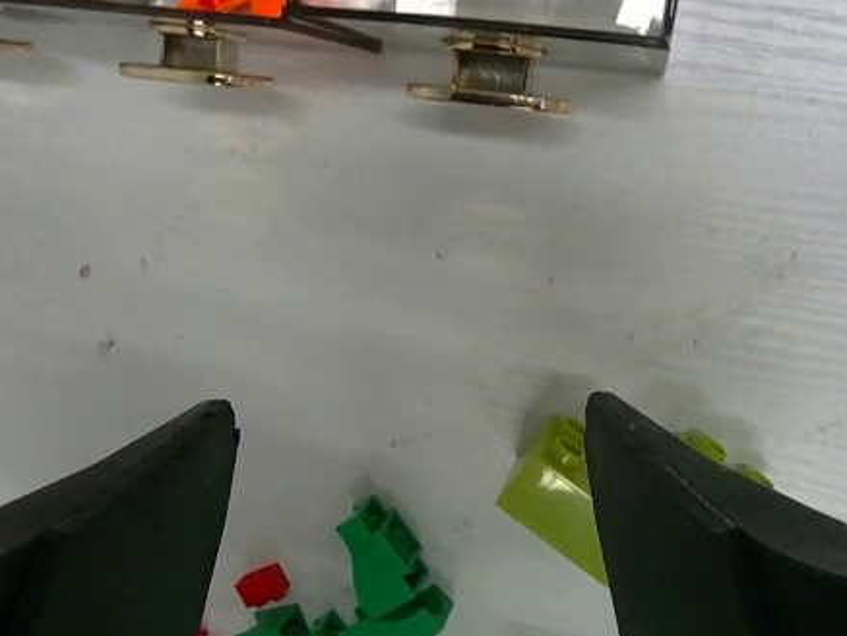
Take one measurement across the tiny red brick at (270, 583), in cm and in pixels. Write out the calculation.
Physical size: about 1.8 cm
Opposite edges: (241, 598), (286, 575)
Apparent size = sqrt((286 - 241)^2 + (598 - 575)^2) = 51 px
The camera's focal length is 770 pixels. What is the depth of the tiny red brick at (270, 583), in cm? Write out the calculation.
Distance = focal length * physical size / apparent size = 770 * 1.8 / 51 = 27.2 cm
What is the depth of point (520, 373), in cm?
23.0
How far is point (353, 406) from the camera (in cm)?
24.8
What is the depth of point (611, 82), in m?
0.205
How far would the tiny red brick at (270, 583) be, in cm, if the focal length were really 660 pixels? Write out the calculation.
Distance = focal length * physical size / apparent size = 660 * 1.8 / 51 = 23.3 cm
